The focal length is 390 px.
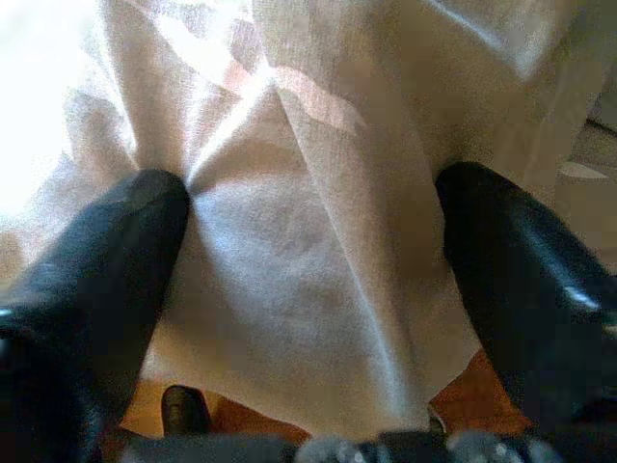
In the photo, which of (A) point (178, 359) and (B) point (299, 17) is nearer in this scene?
(B) point (299, 17)

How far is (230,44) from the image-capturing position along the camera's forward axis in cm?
7.7

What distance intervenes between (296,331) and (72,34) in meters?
0.084

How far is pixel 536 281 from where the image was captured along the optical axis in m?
0.063

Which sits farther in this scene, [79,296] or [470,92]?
[470,92]

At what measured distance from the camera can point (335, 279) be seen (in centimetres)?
8.1

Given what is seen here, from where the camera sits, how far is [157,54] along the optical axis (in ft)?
0.270

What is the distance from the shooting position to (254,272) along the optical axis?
8.7 centimetres

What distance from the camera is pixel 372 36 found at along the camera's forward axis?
67 mm

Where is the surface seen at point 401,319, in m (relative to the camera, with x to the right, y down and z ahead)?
(0.020, 0.019, 0.078)

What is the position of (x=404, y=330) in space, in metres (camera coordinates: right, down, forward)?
(0.020, 0.021, 0.079)

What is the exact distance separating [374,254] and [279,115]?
1.29 inches

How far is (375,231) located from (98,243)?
0.157ft

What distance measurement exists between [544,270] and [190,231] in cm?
7.3

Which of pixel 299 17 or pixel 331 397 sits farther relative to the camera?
pixel 331 397

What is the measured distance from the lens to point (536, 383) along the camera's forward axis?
6.4cm

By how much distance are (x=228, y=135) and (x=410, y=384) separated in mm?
65

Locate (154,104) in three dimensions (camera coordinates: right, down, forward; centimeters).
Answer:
(-3.4, -2.7, 8.5)

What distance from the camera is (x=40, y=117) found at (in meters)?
0.093

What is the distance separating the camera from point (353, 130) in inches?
2.68

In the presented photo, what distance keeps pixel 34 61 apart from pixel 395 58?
0.281 ft
